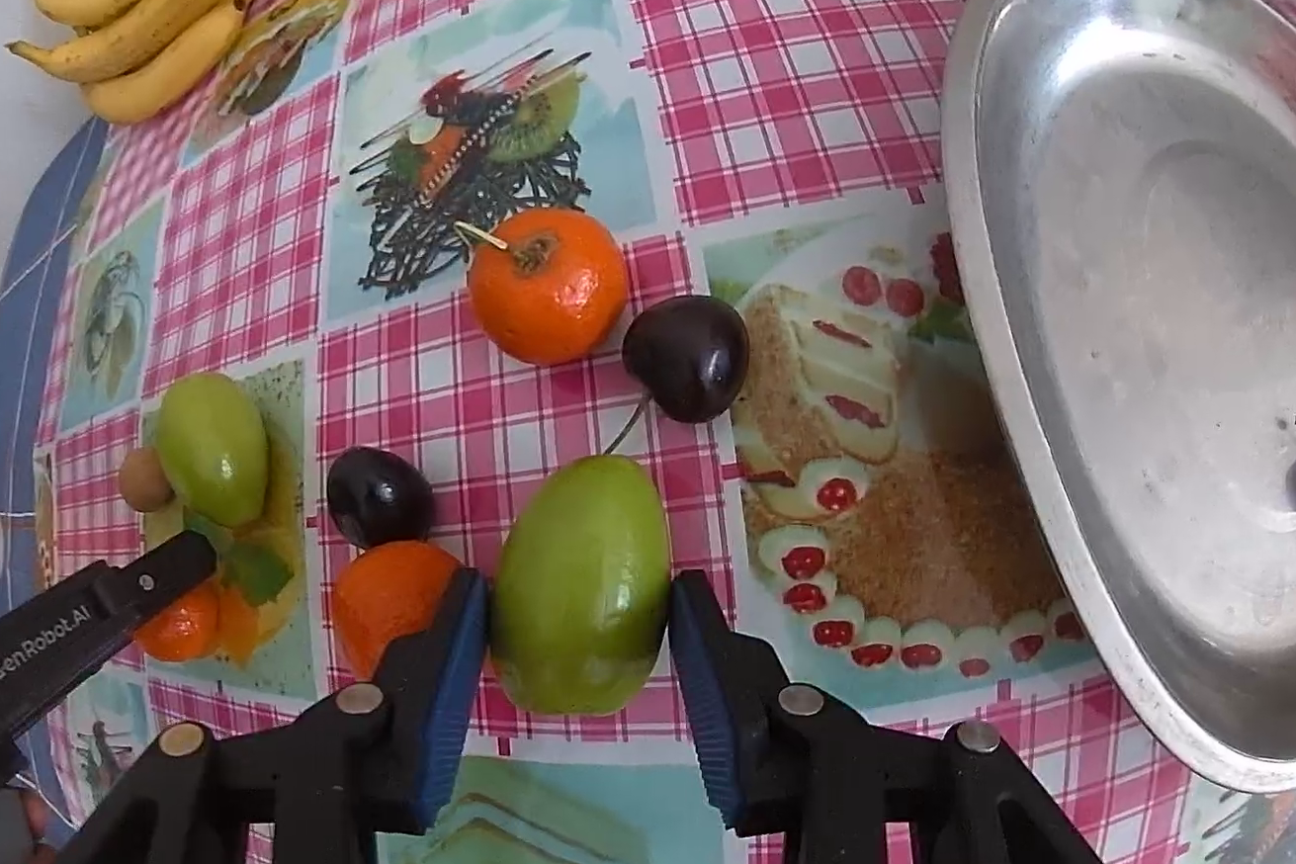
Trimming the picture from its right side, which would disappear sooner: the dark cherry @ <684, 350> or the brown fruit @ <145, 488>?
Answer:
the dark cherry
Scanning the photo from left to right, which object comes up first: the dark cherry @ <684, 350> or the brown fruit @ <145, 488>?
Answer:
the brown fruit
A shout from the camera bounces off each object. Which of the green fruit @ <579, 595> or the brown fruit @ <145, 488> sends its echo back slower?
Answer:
the brown fruit
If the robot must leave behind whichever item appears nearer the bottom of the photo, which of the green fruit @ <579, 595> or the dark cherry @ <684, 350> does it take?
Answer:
the dark cherry
